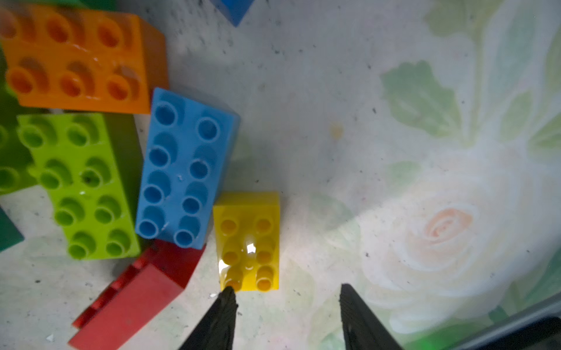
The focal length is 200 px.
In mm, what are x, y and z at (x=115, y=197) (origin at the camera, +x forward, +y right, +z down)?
(90, -77, 7)

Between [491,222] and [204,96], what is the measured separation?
18.9cm

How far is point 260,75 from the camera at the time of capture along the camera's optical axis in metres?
0.096

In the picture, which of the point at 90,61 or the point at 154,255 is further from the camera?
the point at 154,255

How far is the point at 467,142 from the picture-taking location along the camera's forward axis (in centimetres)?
11.2

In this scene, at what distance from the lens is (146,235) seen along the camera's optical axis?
9.2cm

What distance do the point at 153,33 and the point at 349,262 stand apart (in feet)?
0.504

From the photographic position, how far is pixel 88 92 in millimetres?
75

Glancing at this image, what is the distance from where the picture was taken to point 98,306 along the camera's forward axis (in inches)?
3.87

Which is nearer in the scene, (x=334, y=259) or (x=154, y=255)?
(x=154, y=255)

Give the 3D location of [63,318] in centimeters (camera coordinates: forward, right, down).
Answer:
(13.4, -15.0, 8.7)

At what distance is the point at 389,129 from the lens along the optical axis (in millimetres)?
108

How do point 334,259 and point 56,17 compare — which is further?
point 334,259

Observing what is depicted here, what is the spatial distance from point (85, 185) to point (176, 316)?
102mm

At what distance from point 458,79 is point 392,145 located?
0.043 metres

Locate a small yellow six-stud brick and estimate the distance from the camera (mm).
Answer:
[247,242], 102 mm

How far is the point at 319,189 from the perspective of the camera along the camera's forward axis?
0.115 m

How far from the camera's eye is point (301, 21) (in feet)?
0.298

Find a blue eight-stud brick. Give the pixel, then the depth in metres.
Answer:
(184, 169), 0.089 metres
